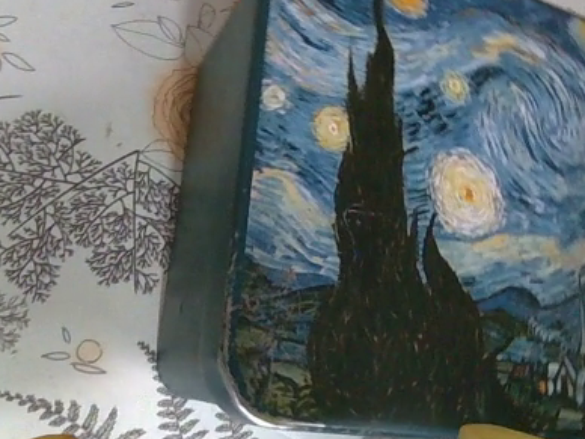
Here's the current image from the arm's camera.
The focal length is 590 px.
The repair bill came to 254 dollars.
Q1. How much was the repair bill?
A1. 254 dollars

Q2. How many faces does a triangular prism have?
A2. Five faces

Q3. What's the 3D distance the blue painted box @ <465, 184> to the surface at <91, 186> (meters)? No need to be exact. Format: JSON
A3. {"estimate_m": 0.11}

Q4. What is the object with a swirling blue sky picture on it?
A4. It is a box or tin decorated with a Starry Night style painting.

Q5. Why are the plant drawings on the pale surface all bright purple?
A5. They aren't purple; they are mostly dark grey or black line drawings, with a few orange-brown touches.

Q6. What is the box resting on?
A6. The box is resting on a pale surface printed with plants and leaves.

